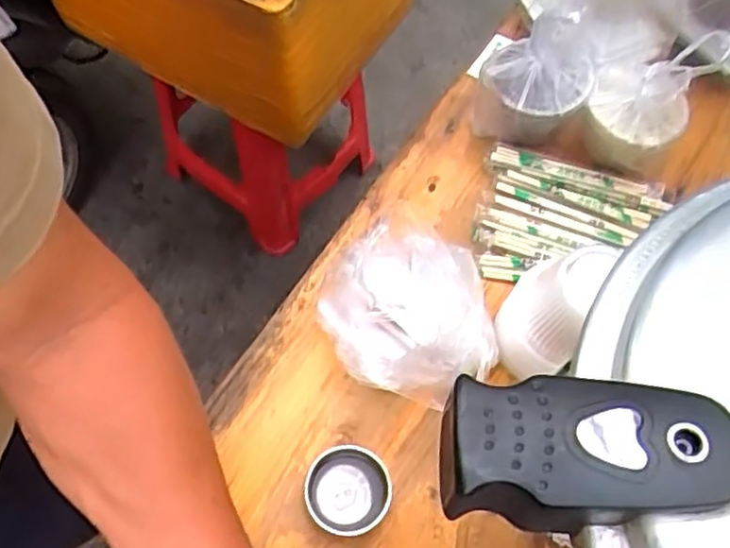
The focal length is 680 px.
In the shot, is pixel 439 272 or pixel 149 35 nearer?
pixel 439 272

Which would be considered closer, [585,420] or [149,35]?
[585,420]

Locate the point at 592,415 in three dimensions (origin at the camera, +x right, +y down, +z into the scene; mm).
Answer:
(86, 54, 258)

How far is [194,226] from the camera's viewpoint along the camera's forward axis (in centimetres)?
158.4

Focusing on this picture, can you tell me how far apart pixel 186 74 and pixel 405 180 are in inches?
19.29

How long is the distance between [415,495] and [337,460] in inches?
3.46

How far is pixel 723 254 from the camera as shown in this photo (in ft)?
1.003

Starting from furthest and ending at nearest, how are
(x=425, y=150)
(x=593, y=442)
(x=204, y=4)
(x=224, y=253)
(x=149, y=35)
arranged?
(x=224, y=253)
(x=149, y=35)
(x=204, y=4)
(x=425, y=150)
(x=593, y=442)

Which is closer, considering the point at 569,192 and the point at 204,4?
the point at 569,192

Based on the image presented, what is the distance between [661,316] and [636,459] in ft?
0.269

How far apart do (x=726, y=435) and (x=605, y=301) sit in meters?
0.089

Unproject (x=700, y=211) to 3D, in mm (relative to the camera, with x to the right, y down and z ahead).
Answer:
(166, -31, 338)

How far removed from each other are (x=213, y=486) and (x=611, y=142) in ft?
1.823

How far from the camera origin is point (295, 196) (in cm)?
151.2

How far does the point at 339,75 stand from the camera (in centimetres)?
107.1

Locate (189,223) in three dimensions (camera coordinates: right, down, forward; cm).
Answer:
(-41.1, -11.8, 159.0)

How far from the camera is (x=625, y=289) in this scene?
12.76 inches

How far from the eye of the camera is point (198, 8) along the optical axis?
923 mm

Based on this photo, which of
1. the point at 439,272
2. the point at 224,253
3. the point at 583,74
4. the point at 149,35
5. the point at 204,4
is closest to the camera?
the point at 439,272

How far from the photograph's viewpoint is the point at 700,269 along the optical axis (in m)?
0.306

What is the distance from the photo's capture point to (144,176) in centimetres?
159.3

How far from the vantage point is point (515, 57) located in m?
0.738

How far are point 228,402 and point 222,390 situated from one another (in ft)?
0.050
